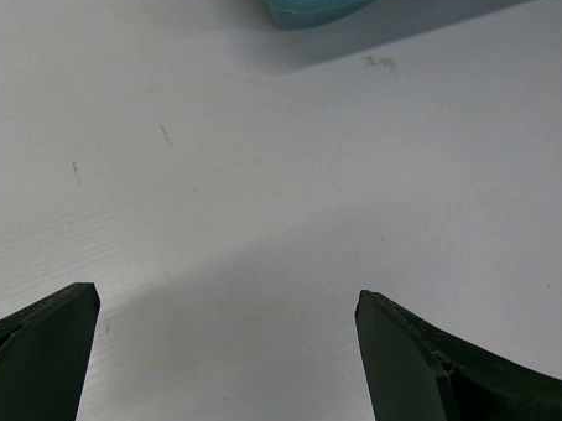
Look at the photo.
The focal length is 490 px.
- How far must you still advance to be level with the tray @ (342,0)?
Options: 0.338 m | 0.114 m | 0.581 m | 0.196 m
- 0.196 m
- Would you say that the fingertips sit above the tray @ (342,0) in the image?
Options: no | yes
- no
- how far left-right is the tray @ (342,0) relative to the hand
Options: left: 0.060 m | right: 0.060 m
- right: 0.060 m
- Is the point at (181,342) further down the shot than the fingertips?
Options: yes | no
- yes
